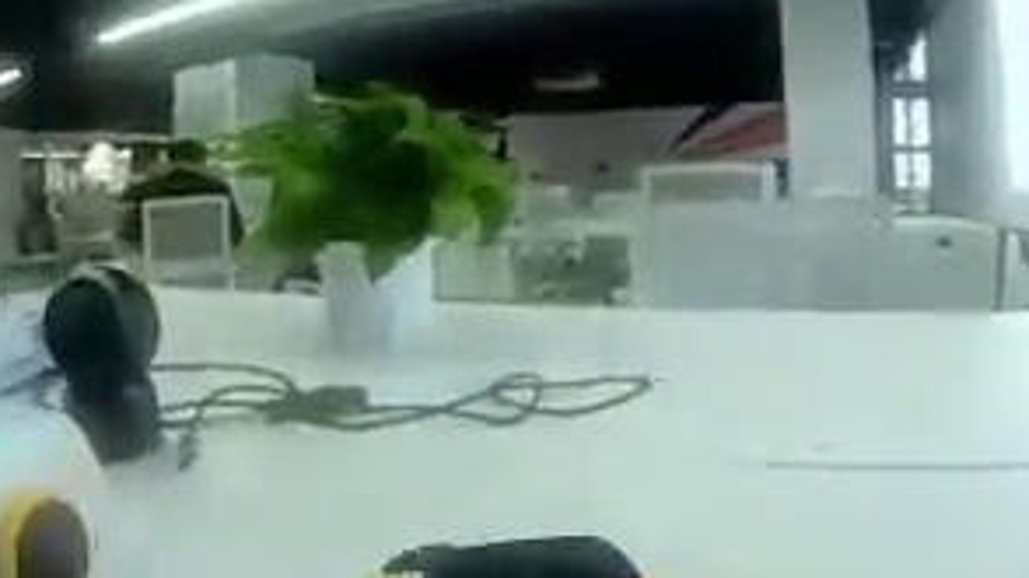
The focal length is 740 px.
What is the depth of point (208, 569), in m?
0.320
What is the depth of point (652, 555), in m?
0.355
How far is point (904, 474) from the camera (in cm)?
43.4
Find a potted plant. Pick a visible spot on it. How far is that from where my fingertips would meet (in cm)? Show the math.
Where the fingertips would meet: at (638, 540), depth ≈ 12.8 cm
Potted plant: at (383, 176), depth ≈ 80.8 cm
Ahead = object depth - fingertip depth = 80.8 - 12.8 = 68.0 cm
Right of the fingertips ≈ -22.7 cm
Down from the fingertips ≈ -12.4 cm
Total distance = √(ahead² + right² + down²) = √(68.0² + (-22.7)² + (-12.4)²) = 72.8 cm
